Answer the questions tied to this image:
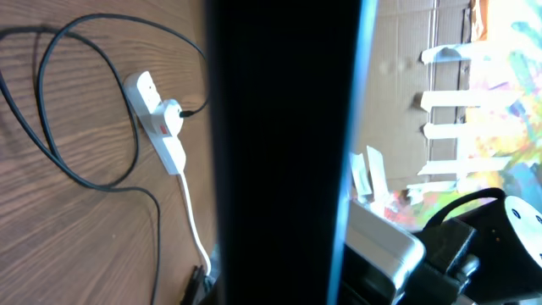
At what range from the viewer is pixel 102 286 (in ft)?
1.081

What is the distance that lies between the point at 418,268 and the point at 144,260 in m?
0.426

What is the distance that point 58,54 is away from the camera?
1.000 ft

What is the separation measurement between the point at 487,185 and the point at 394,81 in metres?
0.559

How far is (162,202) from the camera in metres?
0.511

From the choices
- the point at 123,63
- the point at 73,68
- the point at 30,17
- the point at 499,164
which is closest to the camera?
the point at 30,17

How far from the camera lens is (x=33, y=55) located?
27.3 cm

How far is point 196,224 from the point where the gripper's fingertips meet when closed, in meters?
0.618

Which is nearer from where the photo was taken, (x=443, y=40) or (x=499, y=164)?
(x=443, y=40)

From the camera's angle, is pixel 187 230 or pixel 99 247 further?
pixel 187 230

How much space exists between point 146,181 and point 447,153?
997mm

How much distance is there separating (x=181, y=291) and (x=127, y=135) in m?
0.407

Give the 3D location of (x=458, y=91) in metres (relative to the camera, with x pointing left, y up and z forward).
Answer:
(-0.630, 0.209, 0.920)

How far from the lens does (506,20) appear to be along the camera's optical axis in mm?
852

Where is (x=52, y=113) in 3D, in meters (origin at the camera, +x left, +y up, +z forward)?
(0.231, 0.042, 0.286)

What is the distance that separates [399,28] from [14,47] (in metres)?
0.926

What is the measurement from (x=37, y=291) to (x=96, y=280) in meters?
0.078

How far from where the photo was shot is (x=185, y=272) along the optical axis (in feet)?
0.244

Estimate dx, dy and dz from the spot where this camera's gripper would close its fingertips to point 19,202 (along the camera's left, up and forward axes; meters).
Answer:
(0.223, -0.010, 0.147)

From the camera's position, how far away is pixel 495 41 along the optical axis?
0.871m

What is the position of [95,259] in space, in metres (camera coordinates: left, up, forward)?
(0.210, -0.127, 0.324)

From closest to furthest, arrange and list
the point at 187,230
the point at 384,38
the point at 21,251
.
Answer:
the point at 21,251, the point at 187,230, the point at 384,38

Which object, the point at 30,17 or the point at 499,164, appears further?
the point at 499,164

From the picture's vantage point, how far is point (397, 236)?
115 millimetres

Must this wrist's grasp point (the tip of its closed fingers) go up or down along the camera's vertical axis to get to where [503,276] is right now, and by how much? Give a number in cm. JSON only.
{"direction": "down", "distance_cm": 3.7}

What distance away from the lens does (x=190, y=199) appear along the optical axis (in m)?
0.652

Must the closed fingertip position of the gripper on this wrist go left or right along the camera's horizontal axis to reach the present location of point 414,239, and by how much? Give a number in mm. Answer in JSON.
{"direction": "right", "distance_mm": 60}
